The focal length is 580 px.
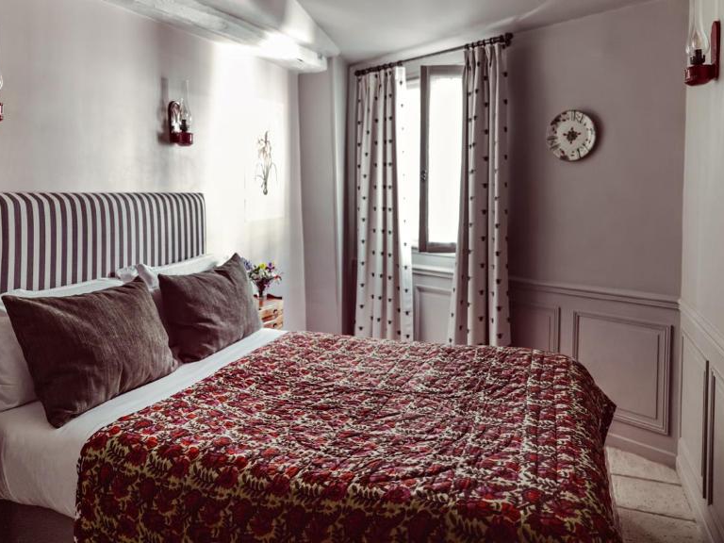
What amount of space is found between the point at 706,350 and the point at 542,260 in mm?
1322

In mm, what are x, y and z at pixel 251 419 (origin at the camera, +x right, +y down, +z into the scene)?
(-388, 520, 2001)

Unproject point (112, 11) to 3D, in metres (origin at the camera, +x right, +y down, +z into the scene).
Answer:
(-1.31, -1.37, 2.97)

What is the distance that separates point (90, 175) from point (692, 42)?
2845 mm

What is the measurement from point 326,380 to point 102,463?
0.95 metres

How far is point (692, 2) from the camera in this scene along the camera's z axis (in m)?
2.96

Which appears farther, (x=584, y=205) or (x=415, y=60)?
(x=415, y=60)

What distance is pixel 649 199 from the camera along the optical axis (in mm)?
3323

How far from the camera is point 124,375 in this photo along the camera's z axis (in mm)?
2212

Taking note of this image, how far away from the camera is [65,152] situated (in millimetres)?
2735

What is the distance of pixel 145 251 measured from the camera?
309 cm

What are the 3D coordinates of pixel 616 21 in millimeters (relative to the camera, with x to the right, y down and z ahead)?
(1451, -1433, 3376)

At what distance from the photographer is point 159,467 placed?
5.58ft

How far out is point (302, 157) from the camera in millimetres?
4755

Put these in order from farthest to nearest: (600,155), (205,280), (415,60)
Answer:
(415,60)
(600,155)
(205,280)

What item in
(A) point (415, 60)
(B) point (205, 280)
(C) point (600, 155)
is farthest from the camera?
(A) point (415, 60)

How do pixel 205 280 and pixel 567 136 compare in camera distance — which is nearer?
pixel 205 280

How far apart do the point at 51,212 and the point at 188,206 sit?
1002mm

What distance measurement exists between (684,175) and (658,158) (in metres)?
0.18

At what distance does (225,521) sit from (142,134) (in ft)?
7.65

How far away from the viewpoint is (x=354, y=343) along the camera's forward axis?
2968 mm

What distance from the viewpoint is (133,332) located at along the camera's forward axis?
7.53 ft

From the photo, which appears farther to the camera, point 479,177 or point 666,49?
point 479,177
